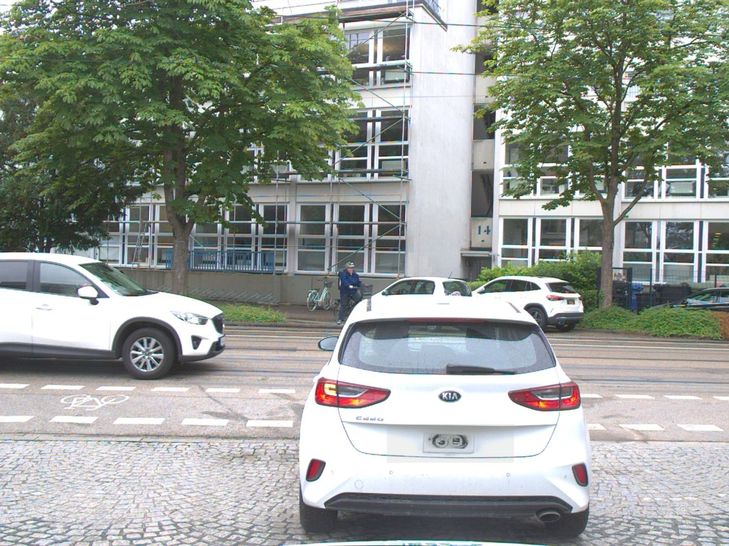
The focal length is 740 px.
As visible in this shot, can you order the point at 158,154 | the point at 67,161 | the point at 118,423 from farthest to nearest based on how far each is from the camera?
the point at 158,154 → the point at 67,161 → the point at 118,423

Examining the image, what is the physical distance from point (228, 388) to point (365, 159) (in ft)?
70.9

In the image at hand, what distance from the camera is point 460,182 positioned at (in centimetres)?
3516

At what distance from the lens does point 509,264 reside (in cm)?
3340

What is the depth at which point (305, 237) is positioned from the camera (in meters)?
31.7

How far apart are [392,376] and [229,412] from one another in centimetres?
495

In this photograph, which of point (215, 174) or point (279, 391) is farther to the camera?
point (215, 174)

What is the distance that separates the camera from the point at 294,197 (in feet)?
105

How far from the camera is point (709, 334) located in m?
20.4

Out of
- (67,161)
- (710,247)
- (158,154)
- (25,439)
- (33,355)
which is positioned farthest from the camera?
(710,247)

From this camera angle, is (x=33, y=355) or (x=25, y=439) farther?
(x=33, y=355)

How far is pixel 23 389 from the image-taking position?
966 centimetres

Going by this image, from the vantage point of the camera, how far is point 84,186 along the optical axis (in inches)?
1023

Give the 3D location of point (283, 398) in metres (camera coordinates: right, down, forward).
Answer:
(-1.03, 1.54, 9.45)

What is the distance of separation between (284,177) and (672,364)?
2110 centimetres

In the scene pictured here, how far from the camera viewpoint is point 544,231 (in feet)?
130

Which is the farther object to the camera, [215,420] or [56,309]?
[56,309]

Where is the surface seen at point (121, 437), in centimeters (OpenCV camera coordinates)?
(-248, 160, 761)

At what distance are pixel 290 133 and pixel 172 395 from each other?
484 inches

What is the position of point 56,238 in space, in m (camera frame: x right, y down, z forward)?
(-10.88, -1.17, 26.31)

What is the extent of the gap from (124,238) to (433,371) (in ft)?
112

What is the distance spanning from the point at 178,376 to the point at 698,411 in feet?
23.3

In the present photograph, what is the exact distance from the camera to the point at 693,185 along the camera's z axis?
3446 centimetres
